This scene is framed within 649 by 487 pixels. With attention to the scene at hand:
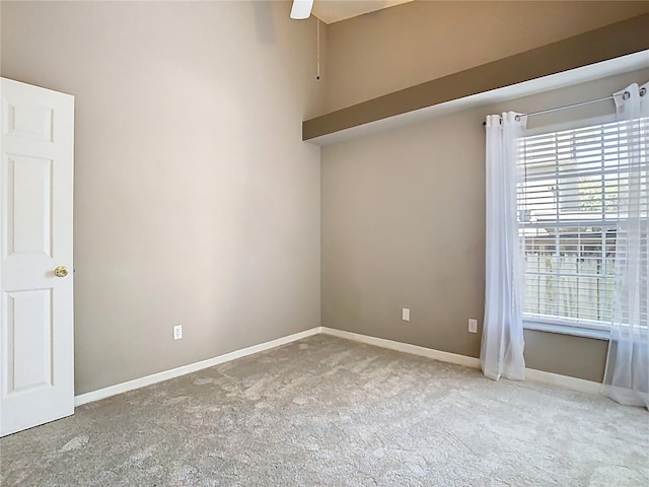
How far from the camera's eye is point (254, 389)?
8.91 feet

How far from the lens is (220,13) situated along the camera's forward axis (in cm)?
328

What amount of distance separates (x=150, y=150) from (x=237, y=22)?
5.36 ft

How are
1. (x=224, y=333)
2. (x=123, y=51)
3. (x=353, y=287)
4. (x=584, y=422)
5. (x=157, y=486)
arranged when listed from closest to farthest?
(x=157, y=486) < (x=584, y=422) < (x=123, y=51) < (x=224, y=333) < (x=353, y=287)

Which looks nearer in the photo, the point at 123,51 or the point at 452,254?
the point at 123,51

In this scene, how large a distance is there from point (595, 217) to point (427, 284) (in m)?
1.49

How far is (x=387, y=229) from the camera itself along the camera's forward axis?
3861mm

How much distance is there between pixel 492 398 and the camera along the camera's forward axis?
2572mm

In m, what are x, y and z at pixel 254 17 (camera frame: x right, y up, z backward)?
(-0.72, 2.31, -3.60)

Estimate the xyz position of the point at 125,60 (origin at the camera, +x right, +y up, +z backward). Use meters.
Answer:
(-1.52, 1.39, -2.68)

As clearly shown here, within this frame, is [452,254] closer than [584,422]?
No

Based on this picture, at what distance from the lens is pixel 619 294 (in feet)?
8.16

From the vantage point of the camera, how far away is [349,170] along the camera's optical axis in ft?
13.7

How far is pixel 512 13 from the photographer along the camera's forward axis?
3.07m

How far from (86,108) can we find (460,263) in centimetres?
331

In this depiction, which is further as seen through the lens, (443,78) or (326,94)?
(326,94)

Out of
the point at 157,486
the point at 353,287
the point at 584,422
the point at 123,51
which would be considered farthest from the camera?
the point at 353,287

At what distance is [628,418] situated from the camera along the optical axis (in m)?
2.26

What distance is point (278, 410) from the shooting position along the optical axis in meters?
2.37

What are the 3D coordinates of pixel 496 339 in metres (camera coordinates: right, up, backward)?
(1.46, -0.81, -2.97)

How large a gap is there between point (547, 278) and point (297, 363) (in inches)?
90.1

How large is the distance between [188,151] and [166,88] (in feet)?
1.71

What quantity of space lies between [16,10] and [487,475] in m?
3.78
